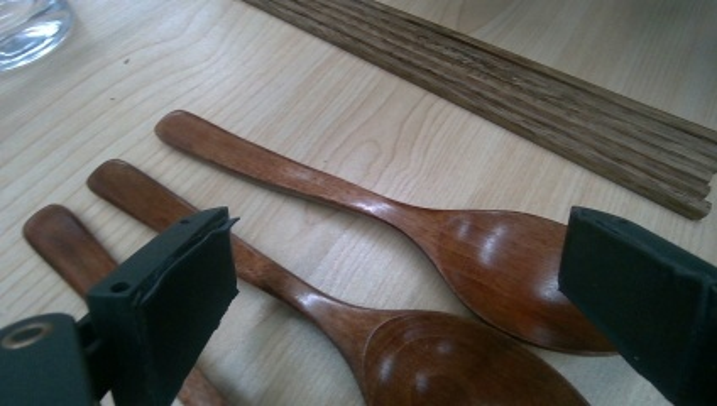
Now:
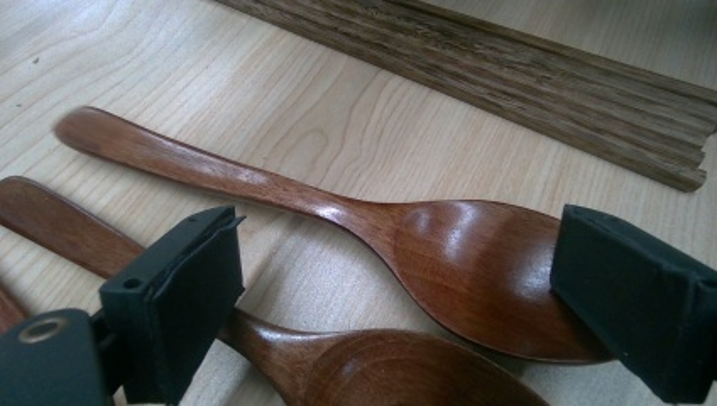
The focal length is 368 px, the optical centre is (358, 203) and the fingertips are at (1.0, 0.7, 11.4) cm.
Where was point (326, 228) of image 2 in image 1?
[378, 225]
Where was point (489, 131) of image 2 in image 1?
[522, 153]
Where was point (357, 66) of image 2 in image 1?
[407, 88]
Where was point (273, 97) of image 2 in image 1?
[332, 108]
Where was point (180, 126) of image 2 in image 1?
[251, 127]
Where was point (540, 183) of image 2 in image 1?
[564, 202]
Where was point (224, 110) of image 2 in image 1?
[289, 117]
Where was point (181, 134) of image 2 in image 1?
[252, 135]
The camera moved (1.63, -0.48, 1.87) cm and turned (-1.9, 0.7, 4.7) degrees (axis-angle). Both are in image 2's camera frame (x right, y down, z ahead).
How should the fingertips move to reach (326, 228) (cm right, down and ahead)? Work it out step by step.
In image 1: (378, 225)
Lens distortion: small
Without the rotation = (378, 225) rotated by (1.9, -0.7, -4.7) degrees = (375, 211)
Shift in x = 375 - 326 = 49 px
Pixels from centre = 375 - 358 = 17 px
Depth = (focal length * move right - pixels from centre * move ahead) / shift = (368 * 1.63 - 17 * 1.87) / 49 = (599.84 - 31.79) / 49 = 568.05 / 49 = 11.6 cm
Right of the camera = (x - centre x) * depth / focal length = (326 - 358) * 11.6 / 368 = -1.0 cm
Down from the camera = (y - centre y) * depth / focal length = (228 - 203) * 11.6 / 368 = 0.8 cm
Offset = (right, down, depth) - fingertips = (-1.0, 0.8, 11.6) - (1.0, 0.7, 11.4) = (-2.0, 0.1, 0.2) cm
Would closing now pinch that exact spot? yes
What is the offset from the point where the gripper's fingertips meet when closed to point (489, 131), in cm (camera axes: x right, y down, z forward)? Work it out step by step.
In image 1: (522, 153)
Lens distortion: small
Without the rotation = (522, 153) rotated by (1.9, -0.7, -4.7) degrees = (512, 128)
Shift in x = 512 - 489 = 23 px
Pixels from centre = 512 - 358 = 154 px
Depth = (focal length * move right - pixels from centre * move ahead) / shift = (368 * 1.63 - 154 * 1.87) / 23 = (599.84 - 287.98) / 23 = 311.86 / 23 = 13.6 cm
Right of the camera = (x - centre x) * depth / focal length = (489 - 358) * 13.6 / 368 = 4.8 cm
Down from the camera = (y - centre y) * depth / focal length = (131 - 203) * 13.6 / 368 = -2.7 cm
Offset = (right, down, depth) - fingertips = (4.8, -2.7, 13.6) - (1.0, 0.7, 11.4) = (3.8, -3.4, 2.2) cm
Would closing now pinch that exact spot? no
